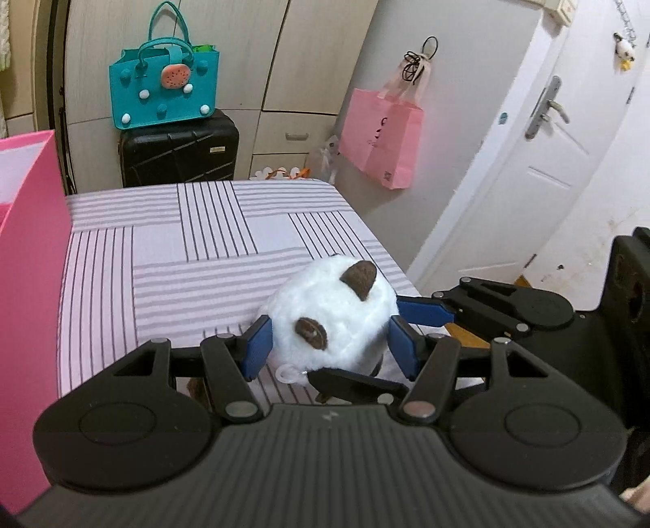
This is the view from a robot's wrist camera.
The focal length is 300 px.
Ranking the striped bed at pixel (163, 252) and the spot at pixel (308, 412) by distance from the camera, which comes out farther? The striped bed at pixel (163, 252)
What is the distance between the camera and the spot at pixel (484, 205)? About 85.7 centimetres
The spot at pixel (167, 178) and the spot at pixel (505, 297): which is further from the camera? The spot at pixel (167, 178)
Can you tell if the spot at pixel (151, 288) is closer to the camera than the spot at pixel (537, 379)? No
